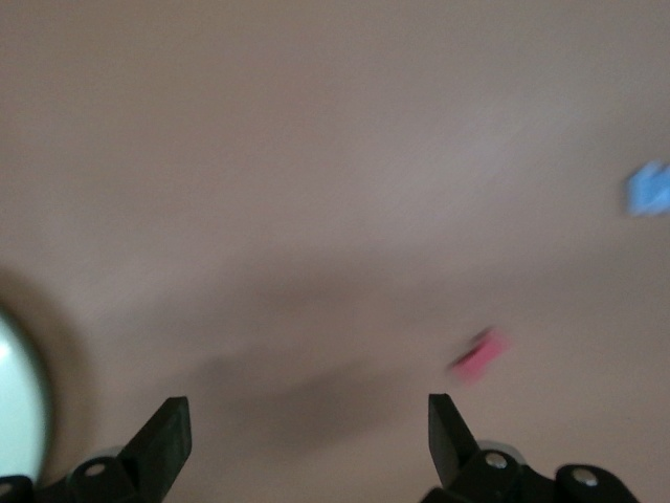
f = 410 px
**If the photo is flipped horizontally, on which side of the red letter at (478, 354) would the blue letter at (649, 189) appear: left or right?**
Left.

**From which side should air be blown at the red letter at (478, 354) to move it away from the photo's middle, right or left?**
Left.

